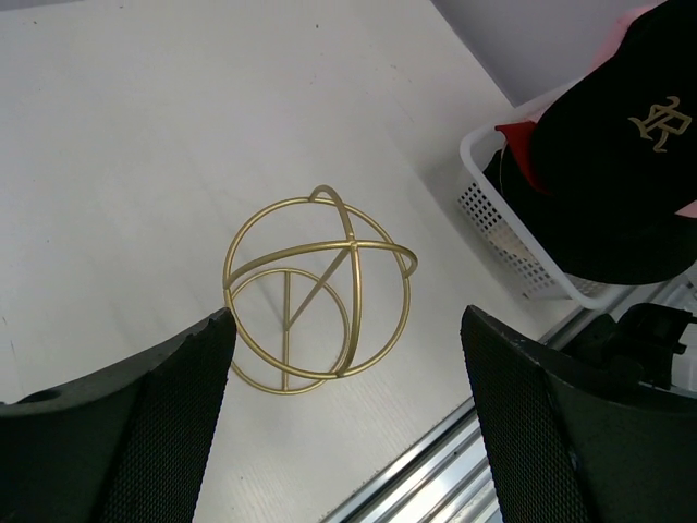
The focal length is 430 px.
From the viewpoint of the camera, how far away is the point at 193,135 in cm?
53.9

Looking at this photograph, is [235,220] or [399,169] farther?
[399,169]

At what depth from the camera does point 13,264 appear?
0.424 metres

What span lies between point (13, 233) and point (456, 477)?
1.776 ft

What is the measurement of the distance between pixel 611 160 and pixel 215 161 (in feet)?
1.471

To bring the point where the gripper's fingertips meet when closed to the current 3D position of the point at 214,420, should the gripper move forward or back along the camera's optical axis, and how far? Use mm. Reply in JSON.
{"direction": "back", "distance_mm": 24}

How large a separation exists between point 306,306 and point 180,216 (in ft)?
0.594

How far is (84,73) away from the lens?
0.525m

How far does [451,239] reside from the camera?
0.597 m

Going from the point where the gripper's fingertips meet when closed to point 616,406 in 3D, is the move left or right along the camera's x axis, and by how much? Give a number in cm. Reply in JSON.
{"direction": "right", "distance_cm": 4.2}

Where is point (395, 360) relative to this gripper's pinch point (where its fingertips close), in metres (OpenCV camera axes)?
(0.054, 0.095, 0.357)

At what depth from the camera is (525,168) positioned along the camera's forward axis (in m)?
0.464

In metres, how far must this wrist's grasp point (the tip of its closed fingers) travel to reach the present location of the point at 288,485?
0.347

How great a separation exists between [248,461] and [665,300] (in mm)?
670

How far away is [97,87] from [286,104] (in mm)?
238

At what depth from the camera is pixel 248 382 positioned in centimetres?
44.7

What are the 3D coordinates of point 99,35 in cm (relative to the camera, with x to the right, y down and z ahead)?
(-33.1, -30.1, 55.2)

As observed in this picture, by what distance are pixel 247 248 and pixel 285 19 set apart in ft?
1.316

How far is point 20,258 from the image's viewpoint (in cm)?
42.7

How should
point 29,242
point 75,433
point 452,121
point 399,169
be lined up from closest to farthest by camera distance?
point 75,433, point 29,242, point 399,169, point 452,121

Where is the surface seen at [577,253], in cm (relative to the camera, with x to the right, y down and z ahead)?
(26.9, -1.4, 50.5)

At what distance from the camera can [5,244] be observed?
429 millimetres

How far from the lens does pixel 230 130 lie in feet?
1.828

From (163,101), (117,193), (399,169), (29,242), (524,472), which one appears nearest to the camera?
(524,472)

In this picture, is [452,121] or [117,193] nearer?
[117,193]

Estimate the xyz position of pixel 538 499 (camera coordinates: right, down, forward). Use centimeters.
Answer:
(3.9, 4.9, 8.9)

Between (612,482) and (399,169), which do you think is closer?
(612,482)
